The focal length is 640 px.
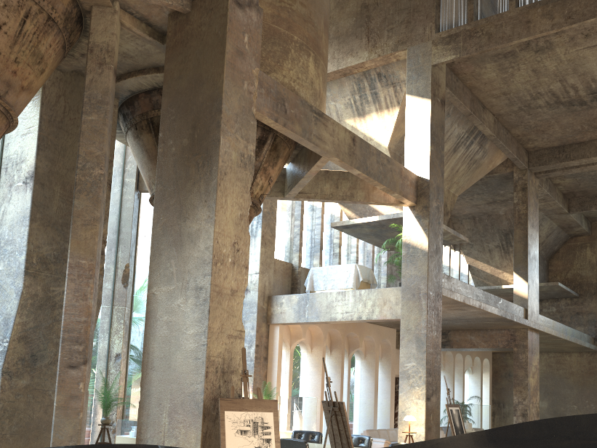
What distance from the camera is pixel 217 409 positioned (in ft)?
23.0

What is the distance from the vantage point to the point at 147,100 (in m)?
10.7

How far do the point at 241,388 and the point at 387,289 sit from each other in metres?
7.26

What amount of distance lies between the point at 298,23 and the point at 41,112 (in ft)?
14.1

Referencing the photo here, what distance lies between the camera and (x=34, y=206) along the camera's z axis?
9.50m

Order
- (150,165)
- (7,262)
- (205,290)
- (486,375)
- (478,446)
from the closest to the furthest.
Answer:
(478,446) < (205,290) < (7,262) < (150,165) < (486,375)

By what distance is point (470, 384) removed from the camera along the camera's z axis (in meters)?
26.4

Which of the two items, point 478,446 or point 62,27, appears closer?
point 478,446

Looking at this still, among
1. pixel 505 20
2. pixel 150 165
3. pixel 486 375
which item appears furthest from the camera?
pixel 486 375

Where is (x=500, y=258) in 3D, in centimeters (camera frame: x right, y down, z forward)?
(822, 141, 2592)

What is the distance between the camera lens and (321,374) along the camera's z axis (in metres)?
17.1

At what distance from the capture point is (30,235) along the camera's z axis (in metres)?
9.37

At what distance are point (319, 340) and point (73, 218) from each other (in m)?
10.6

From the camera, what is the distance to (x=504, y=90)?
1654 centimetres

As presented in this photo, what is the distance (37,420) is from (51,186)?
3.50 metres

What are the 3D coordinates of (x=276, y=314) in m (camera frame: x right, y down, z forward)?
(-0.55, 2.26, 15.82)

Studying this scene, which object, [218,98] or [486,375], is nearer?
[218,98]

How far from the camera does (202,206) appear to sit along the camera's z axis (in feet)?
24.9

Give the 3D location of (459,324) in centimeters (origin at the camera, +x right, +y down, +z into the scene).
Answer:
(473, 293, 1854)

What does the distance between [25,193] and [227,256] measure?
12.9ft

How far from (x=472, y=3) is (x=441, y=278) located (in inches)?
229

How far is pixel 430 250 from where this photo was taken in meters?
13.4

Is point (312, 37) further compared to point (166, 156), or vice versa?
point (312, 37)
